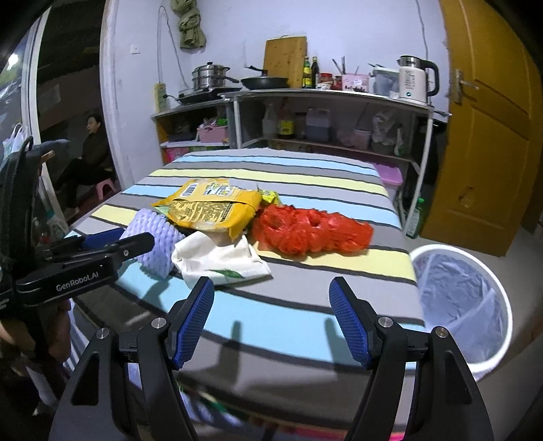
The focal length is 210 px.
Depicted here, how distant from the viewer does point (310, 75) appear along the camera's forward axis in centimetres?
106.6

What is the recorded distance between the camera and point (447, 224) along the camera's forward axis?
880mm

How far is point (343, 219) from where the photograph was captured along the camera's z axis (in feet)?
0.707

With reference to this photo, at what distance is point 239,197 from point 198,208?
0.052 metres

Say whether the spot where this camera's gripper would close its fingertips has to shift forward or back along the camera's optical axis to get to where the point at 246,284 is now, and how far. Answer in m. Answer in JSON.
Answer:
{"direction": "forward", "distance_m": 0.071}

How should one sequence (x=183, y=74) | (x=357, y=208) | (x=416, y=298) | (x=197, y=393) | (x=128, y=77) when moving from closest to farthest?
1. (x=197, y=393)
2. (x=416, y=298)
3. (x=357, y=208)
4. (x=128, y=77)
5. (x=183, y=74)

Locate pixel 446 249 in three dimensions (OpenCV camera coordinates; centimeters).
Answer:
(31.8, 3.9, 27.5)

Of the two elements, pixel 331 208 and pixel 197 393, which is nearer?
pixel 197 393

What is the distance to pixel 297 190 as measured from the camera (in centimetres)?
36.6

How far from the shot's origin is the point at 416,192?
2.767 feet

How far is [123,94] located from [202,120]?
2.127ft

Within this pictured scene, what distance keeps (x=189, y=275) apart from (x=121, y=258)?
6.4 cm

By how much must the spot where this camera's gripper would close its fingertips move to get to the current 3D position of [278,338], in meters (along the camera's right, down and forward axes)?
(0.005, 0.052, 0.022)

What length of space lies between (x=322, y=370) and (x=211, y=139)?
1.289 meters

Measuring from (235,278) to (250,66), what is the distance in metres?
1.207

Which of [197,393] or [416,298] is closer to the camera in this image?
[197,393]

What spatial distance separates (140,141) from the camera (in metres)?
1.235

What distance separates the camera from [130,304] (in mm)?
172

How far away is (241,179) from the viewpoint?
0.419 metres

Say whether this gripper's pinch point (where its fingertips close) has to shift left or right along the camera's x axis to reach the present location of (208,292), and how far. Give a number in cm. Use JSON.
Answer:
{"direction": "left", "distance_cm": 3.4}

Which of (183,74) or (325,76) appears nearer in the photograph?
(325,76)

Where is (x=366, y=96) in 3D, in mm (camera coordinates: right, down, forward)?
(434, -587, 730)

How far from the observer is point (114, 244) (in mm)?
136

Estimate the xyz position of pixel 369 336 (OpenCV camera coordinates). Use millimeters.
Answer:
(39, 42, 66)

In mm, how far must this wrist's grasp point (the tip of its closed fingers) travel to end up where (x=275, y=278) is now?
77

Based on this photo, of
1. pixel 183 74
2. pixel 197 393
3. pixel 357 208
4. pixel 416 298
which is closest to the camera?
pixel 197 393

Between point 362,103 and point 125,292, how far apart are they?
4.819 feet
